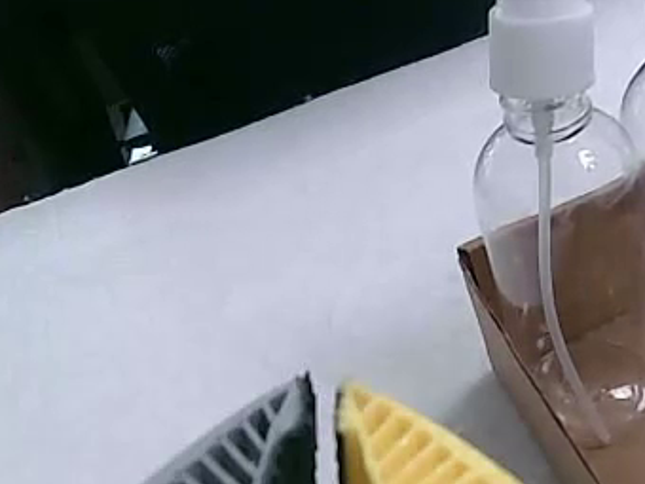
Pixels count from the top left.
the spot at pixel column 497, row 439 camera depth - 25.7 cm
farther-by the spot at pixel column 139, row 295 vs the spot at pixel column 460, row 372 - 9.3 cm
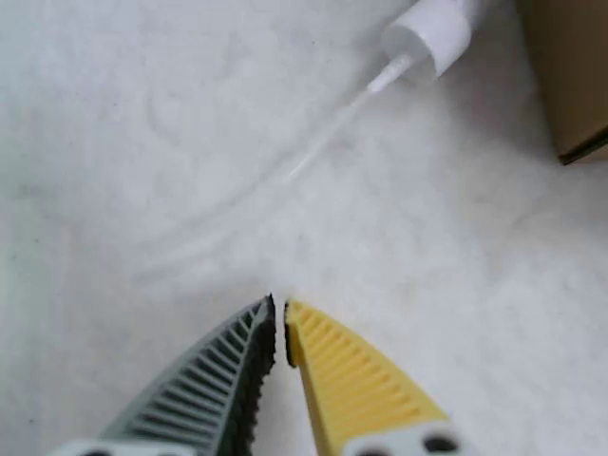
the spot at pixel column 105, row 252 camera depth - 15.8 cm
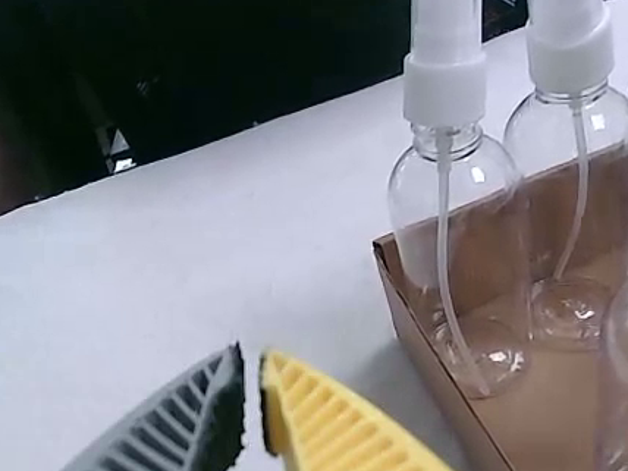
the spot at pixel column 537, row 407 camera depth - 24.0 cm
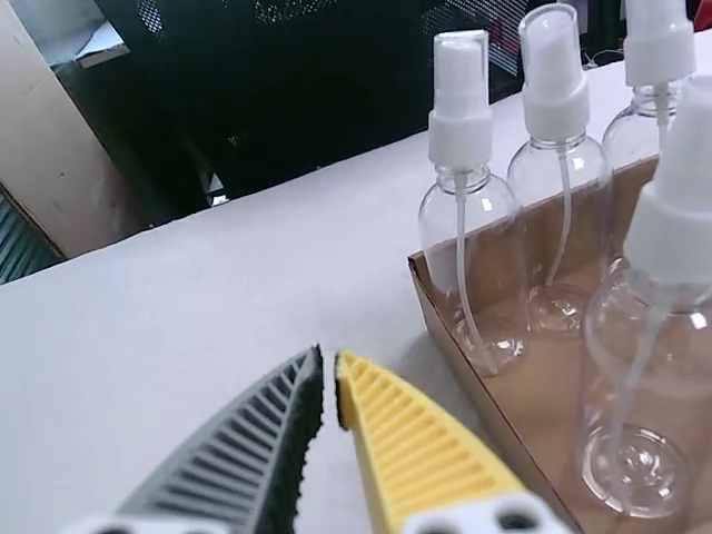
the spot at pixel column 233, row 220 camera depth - 43.3 cm
